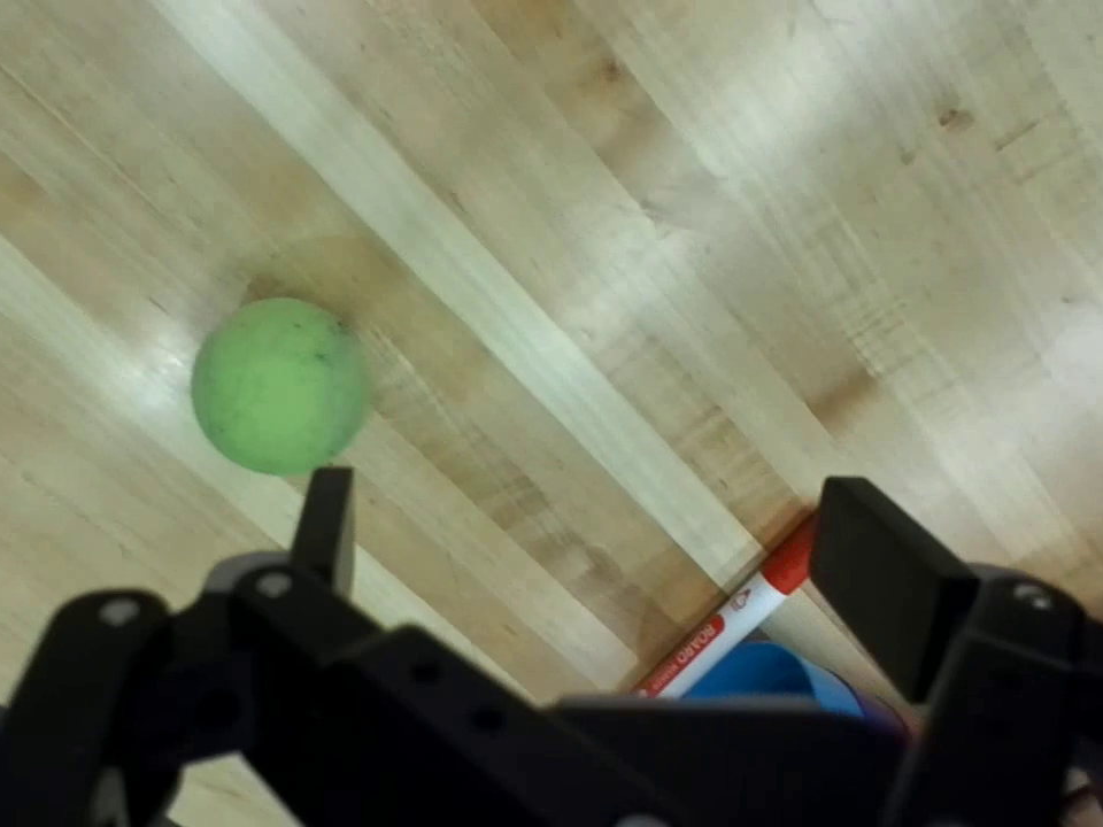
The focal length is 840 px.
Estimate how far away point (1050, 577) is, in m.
0.383
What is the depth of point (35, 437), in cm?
36.1
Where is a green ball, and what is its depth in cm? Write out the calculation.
Location: (278, 386)
Endpoints: (201, 347), (360, 426)
Apparent size = √((360 - 201)² + (426 - 347)²) = 178 px
True size ≈ 6.1 cm
Distance from the camera = focal length × true size / apparent size = 840 × 6.1 / 178 = 28.8 cm
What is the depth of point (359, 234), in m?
0.323
